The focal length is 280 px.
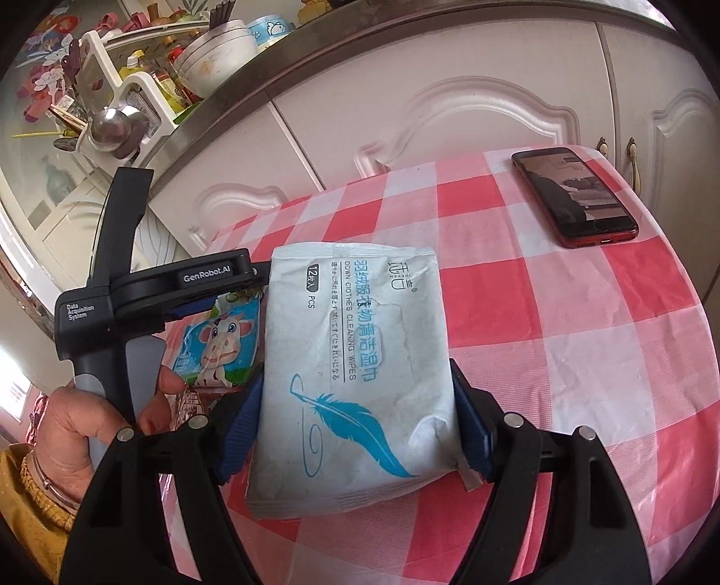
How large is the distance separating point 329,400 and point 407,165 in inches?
11.78

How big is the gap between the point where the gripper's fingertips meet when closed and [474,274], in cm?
9.0

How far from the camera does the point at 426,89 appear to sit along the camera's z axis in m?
0.232

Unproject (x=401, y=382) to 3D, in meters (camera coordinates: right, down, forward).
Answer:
(0.017, 0.034, 0.100)

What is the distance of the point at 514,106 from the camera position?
0.704 feet

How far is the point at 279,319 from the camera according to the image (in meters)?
0.126

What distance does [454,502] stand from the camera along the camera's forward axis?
0.273 ft

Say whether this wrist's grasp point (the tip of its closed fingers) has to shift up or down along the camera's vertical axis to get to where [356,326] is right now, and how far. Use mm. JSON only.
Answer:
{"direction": "up", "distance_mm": 22}

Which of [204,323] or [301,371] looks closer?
[301,371]

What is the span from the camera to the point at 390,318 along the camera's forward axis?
122mm

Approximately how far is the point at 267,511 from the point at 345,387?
61mm

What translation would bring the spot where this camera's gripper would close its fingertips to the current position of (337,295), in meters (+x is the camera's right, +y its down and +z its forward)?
(-0.010, -0.035, 0.007)

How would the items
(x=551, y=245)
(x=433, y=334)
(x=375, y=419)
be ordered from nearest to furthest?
(x=375, y=419) → (x=433, y=334) → (x=551, y=245)

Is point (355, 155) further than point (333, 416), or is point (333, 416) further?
point (355, 155)

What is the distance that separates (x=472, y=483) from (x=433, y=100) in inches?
13.00

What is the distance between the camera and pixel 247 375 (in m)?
0.169

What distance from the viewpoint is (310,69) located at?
23.2cm

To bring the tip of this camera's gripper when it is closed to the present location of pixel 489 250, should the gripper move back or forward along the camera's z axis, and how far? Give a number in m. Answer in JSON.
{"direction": "forward", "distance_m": 0.033}

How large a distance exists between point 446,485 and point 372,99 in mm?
343

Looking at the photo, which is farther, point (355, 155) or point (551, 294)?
point (355, 155)

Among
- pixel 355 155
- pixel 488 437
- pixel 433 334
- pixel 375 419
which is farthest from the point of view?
pixel 355 155

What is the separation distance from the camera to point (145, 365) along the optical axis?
0.117 m

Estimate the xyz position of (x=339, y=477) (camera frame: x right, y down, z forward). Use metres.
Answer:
(-0.006, 0.064, 0.081)

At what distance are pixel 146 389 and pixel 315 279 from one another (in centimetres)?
11.9

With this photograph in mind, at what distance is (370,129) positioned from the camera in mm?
287

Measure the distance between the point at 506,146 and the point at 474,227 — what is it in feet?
0.553

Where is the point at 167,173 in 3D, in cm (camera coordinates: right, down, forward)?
(-34.4, -21.8, 37.9)
